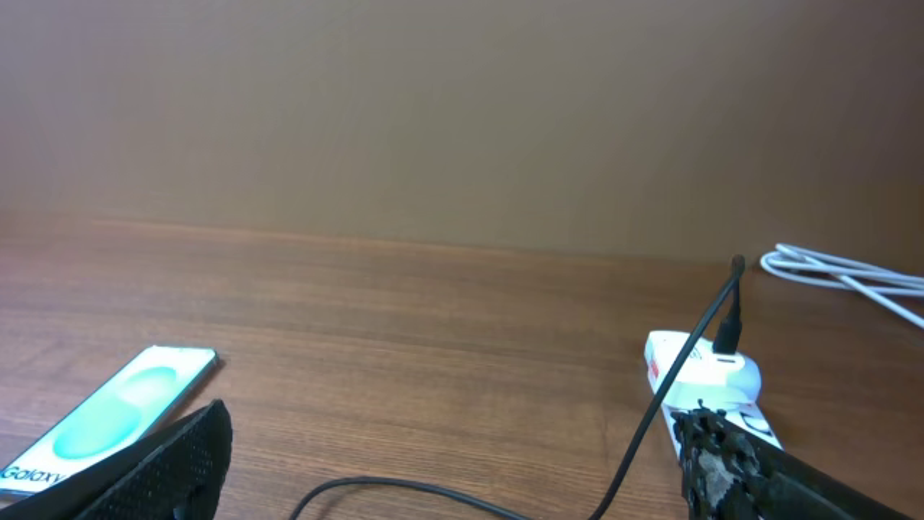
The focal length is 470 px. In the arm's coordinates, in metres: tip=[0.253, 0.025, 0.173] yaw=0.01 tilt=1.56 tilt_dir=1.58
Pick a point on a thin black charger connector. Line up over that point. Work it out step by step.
Thin black charger connector: at (729, 327)
Where the gripper would land: below the image
Gap right in the image: about 0.192 m
Gap up in the image: about 0.206 m
Image right, in the arm's axes = (cos(yaw), sin(yaw)) = (cos(0.01), sin(0.01)) = (1.000, 0.010)
Image up, in the arm's axes = (-sin(yaw), cos(yaw)) = (-0.010, 1.000)
Move = gap right * image right + gap up * image up = 0.192 * (1.000, 0.010) + 0.206 * (-0.010, 1.000) = (0.190, 0.208) m
Goal = tip + move = (0.253, 0.025) + (0.190, 0.208) = (0.443, 0.233) m
Length of the move = sqrt(0.190^2 + 0.208^2) = 0.282 m
Lined up before the move (within 0.02 m)? 0.282 >= 0.02, so no
